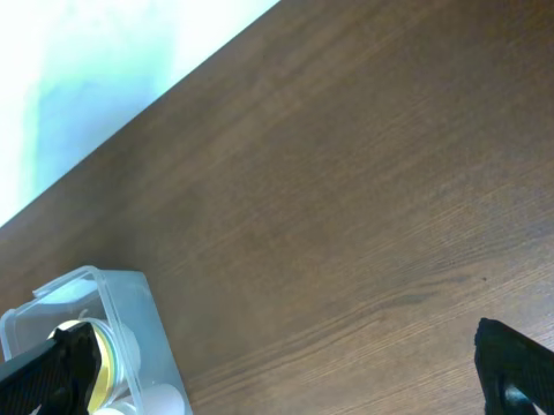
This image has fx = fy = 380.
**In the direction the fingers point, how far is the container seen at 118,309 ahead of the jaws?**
278 mm

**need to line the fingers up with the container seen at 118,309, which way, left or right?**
left

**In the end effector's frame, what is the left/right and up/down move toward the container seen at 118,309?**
left by 192 mm; down by 224 mm

